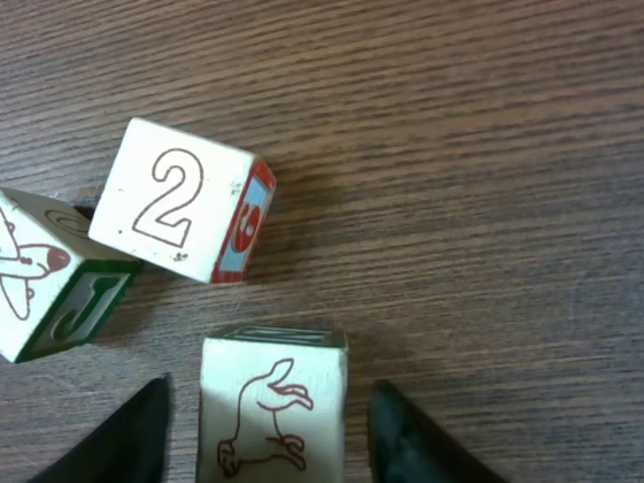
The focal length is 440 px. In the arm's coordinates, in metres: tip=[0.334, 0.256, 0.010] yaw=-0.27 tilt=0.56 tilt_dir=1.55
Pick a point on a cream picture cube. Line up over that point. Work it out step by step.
Cream picture cube: pixel (273, 368)
Where the gripper would land: (269, 400)
Gap right in the image: about 0.003 m
Gap up in the image: about 0.009 m
Image right, in the arm's axes = (cos(yaw), sin(yaw)) = (cos(-0.27), sin(-0.27)) = (0.964, -0.267)
Image up, in the arm's axes = (-sin(yaw), cos(yaw)) = (0.267, 0.964)
Move = gap right * image right + gap up * image up = 0.003 * (0.964, -0.267) + 0.009 * (0.267, 0.964) = (0.005, 0.008) m
New position = tip + move = (0.334, 0.256) + (0.005, 0.008) = (0.339, 0.264) m
Length of the move = sqrt(0.005^2 + 0.008^2) = 0.009 m
Lined up to begin with (within 0.02 m)? 0.009 < 0.02, so yes
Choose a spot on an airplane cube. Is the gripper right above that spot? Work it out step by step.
Airplane cube: pixel (31, 282)
Where the gripper would land: (269, 400)
Gap right in the image: about -0.052 m
Gap up in the image: about 0.025 m
Image right, in the arm's axes = (cos(yaw), sin(yaw)) = (cos(-0.27), sin(-0.27)) = (0.964, -0.267)
Image up, in the arm's axes = (-sin(yaw), cos(yaw)) = (0.267, 0.964)
Move = gap right * image right + gap up * image up = -0.052 * (0.964, -0.267) + 0.025 * (0.267, 0.964) = (-0.043, 0.038) m
New position = tip + move = (0.334, 0.256) + (-0.043, 0.038) = (0.291, 0.294) m
Length of the move = sqrt((-0.043)^2 + 0.038^2) = 0.057 m
Lined up (within 0.02 m)? 0.057 >= 0.02, so no
